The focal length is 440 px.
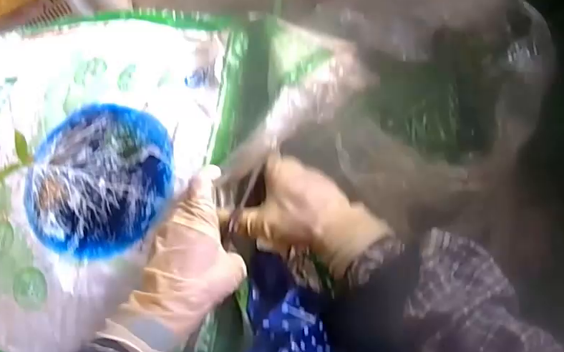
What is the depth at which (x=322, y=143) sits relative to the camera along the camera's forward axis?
2.582 ft

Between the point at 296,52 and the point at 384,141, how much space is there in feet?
1.205

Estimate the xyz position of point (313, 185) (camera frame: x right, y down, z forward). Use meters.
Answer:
(0.028, 0.009, 0.400)

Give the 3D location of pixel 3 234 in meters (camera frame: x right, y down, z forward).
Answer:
(-0.317, 0.070, 0.429)

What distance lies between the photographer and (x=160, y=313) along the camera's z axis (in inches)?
11.91

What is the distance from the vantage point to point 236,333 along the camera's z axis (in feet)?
1.428

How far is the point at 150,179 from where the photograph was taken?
44.1cm

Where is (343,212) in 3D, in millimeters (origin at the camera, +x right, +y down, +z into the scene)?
(53, 31, 376)

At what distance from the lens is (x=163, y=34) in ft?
1.756

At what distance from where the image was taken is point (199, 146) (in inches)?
17.81

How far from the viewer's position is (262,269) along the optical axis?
435 millimetres

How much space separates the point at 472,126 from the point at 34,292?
29.48 inches

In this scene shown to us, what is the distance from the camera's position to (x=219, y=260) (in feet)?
1.144

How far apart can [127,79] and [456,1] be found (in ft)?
2.151

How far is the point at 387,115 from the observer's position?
791mm
